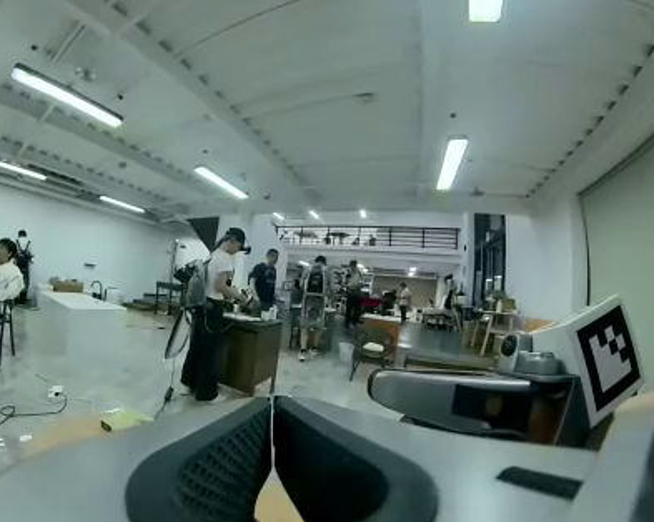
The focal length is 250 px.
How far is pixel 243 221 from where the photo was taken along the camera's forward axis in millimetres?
4718

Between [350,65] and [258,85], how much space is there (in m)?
0.899

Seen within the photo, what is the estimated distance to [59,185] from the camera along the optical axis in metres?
3.309

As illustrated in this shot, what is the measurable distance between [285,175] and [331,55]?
2.186m

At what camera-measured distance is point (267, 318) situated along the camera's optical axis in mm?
2327

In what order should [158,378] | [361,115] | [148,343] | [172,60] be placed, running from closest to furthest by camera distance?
[172,60] → [158,378] → [361,115] → [148,343]

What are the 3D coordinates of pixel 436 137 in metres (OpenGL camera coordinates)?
(1.298, 1.410, -2.743)

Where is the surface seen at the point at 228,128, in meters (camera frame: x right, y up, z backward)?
(-1.058, 1.535, -2.536)

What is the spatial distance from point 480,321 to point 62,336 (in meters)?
7.072

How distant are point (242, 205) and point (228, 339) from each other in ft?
10.914

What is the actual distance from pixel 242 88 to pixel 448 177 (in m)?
2.608

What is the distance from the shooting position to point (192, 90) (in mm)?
1890

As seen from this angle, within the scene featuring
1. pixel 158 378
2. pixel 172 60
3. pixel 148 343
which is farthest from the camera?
pixel 148 343

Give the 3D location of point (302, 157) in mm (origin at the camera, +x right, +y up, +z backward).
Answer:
(-333, 1558, -3617)

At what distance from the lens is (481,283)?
18.065 feet

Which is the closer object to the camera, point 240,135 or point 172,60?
point 172,60

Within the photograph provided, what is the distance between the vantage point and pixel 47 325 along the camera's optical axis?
6.584ft

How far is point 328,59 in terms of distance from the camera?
1875 mm

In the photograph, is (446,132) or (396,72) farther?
(446,132)

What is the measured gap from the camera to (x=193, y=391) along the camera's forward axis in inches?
77.23

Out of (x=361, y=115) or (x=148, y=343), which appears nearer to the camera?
(x=361, y=115)

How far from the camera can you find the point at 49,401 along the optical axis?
0.993m

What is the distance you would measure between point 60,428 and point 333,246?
4918 mm
